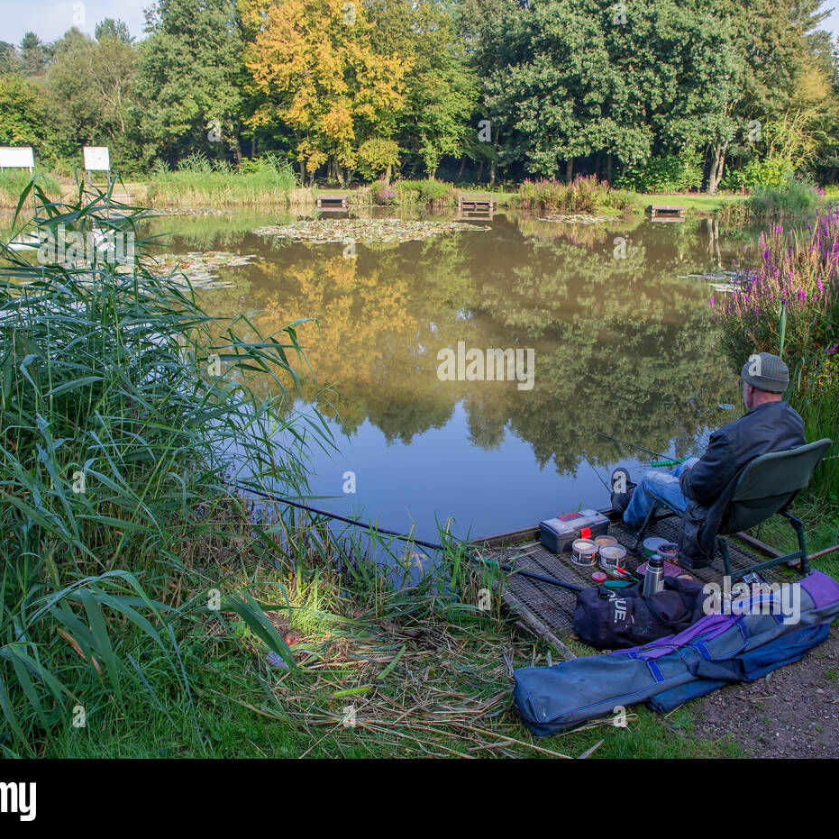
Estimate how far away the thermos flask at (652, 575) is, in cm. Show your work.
Edge pixels: (656, 554), (652, 594)
True size ≈ 18.2 cm
Size in pixels = √((656 - 652)² + (594 - 554)²) = 40 px
Focal length ≈ 740 px
Distance from the camera = focal length · true size / size in pixels = 740 · 18.2 / 40 = 336.7 cm
